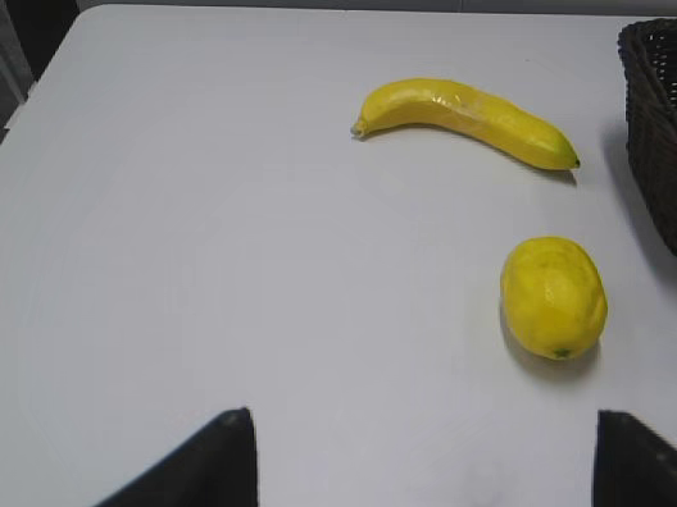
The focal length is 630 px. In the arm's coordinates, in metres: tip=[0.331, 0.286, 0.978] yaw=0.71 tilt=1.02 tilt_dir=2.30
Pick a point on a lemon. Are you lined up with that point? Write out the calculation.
Lemon: at (554, 297)
Spot straight below the gripper: below the image
Offset right in the image ≈ 0.068 m
Offset up in the image ≈ 0.153 m
Image right, in the arm's axes = (cos(yaw), sin(yaw)) = (cos(0.71), sin(0.71)) = (0.758, 0.652)
Image up, in the arm's axes = (-sin(yaw), cos(yaw)) = (-0.652, 0.758)
Move = offset right × image right + offset up × image up = 0.068 × (0.758, 0.652) + 0.153 × (-0.652, 0.758) = (-0.048, 0.160) m
New position = tip + move = (0.331, 0.286) + (-0.048, 0.160) = (0.283, 0.446) m
Distance to move = √((-0.048)² + 0.160²) = 0.167 m
Lined up (within 0.02 m)? 0.167 ≥ 0.02, so no
